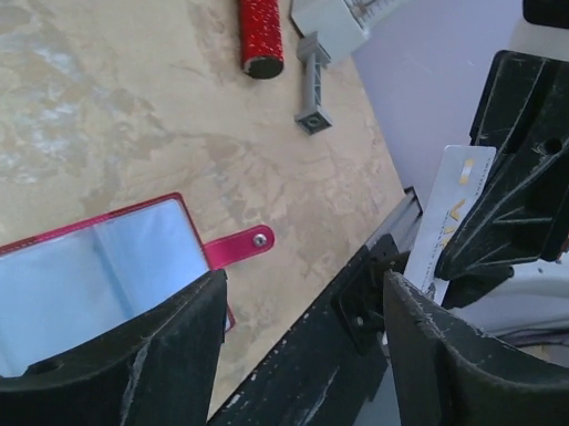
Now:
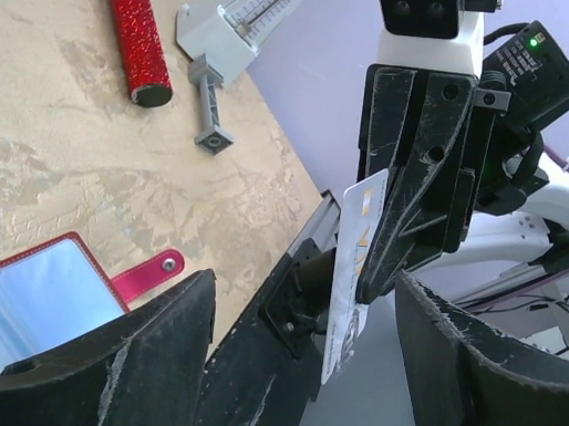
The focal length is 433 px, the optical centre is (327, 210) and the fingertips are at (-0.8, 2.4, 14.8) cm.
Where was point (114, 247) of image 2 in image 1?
[210, 213]
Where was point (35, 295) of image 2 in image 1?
[139, 249]
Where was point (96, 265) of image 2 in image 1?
[194, 228]
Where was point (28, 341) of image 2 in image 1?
[128, 292]
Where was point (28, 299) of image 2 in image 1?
[133, 251]
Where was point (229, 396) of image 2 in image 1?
[294, 381]
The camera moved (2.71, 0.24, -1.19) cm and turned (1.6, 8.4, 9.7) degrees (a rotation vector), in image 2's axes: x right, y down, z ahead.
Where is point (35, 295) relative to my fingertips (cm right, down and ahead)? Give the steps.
In image 1: (139, 249)
Lens distortion: small
Without the rotation = (139, 249) rotated by (-1.6, -8.4, -9.7) degrees = (69, 304)
Disparity in x = 69 − 35 = 34 px
Pixels from centre = 69 − 327 = -258 px
Depth = (focal length × move right − pixels from centre × move ahead) / disparity = (433 × 2.71 − (-258) × (-1.19)) / 34 = (1173.43 − 307.02) / 34 = 866.41 / 34 = 25.5 cm
Right of the camera ≈ -17.4 cm
Down from the camera ≈ 5.1 cm
From the fingertips = (right, down, depth) − fingertips = (-17.4, 5.1, 25.5) − (-0.8, 2.4, 14.8) = (-16.6, 2.7, 10.7) cm
Would closing now pinch that exact spot? no
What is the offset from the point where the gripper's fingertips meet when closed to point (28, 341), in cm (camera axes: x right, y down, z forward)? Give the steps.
In image 1: (128, 292)
Lens distortion: small, but there's too little parallax to triangulate reliably
Depth ≈ 23.1 cm
Right of the camera ≈ -16.2 cm
Down from the camera ≈ 7.1 cm
From the fingertips = (right, down, depth) − fingertips = (-16.2, 7.1, 23.1) − (-0.8, 2.4, 14.8) = (-15.4, 4.7, 8.3) cm
Would closing now pinch that exact spot? no
